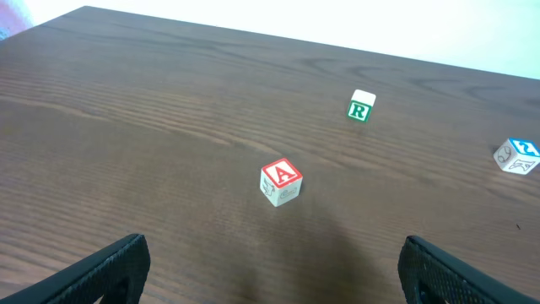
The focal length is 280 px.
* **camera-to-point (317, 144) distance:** 34.4 centimetres
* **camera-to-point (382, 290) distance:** 22.2 centimetres
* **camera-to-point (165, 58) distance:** 47.4 centimetres
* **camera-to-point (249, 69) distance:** 46.9 centimetres
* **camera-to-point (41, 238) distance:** 22.9 centimetres
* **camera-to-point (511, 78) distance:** 53.1 centimetres
